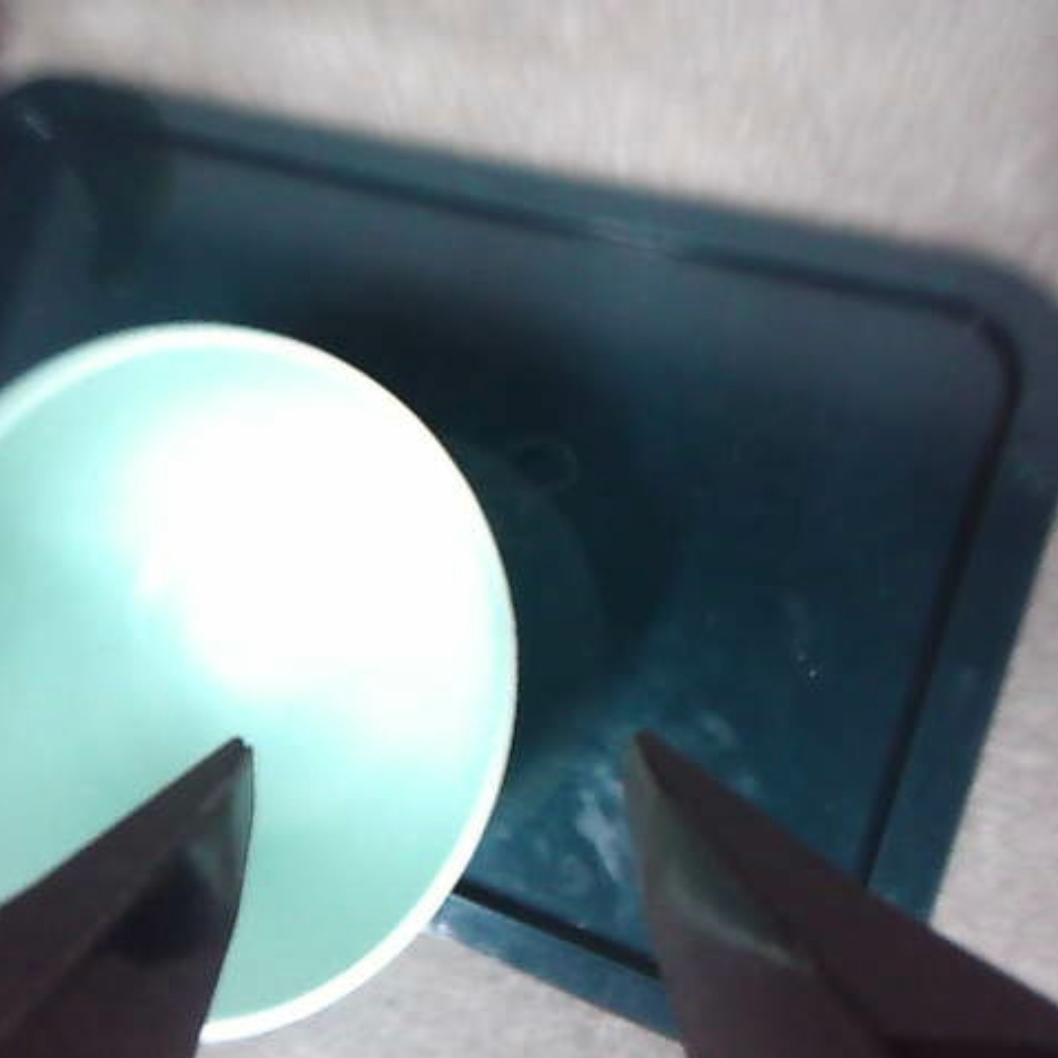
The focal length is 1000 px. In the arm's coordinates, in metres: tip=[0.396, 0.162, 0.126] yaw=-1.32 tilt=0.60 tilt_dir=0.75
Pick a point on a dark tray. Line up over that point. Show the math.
Dark tray: pixel (764, 449)
Where the gripper would land: (510, 751)
Gap right in the picture ≈ 0.040 m
Gap up in the picture ≈ 0.059 m
Picture right, in the arm's axes = (cos(yaw), sin(yaw)) = (cos(-1.32), sin(-1.32)) = (0.248, -0.969)
Picture up, in the arm's axes = (-sin(yaw), cos(yaw)) = (0.969, 0.248)
Move = gap right * picture right + gap up * picture up = 0.040 * (0.248, -0.969) + 0.059 * (0.969, 0.248) = (0.067, -0.024) m
Goal = tip + move = (0.396, 0.162) + (0.067, -0.024) = (0.463, 0.138) m
Distance to move = sqrt(0.067^2 + (-0.024)^2) = 0.071 m
Already lined up (within 0.02 m)? 0.071 >= 0.02, so no
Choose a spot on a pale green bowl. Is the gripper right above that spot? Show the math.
Pale green bowl: pixel (191, 537)
Where the gripper would land: (510, 751)
Gap right in the picture ≈ -0.082 m
Gap up in the picture ≈ 0.042 m
Picture right, in the arm's axes = (cos(yaw), sin(yaw)) = (cos(-1.32), sin(-1.32)) = (0.248, -0.969)
Picture up, in the arm's axes = (-sin(yaw), cos(yaw)) = (0.969, 0.248)
Move = gap right * picture right + gap up * picture up = -0.082 * (0.248, -0.969) + 0.042 * (0.969, 0.248) = (0.020, 0.090) m
Goal = tip + move = (0.396, 0.162) + (0.020, 0.090) = (0.416, 0.252) m
Distance to move = sqrt(0.020^2 + 0.090^2) = 0.092 m
Lined up (within 0.02 m)? 0.092 >= 0.02, so no
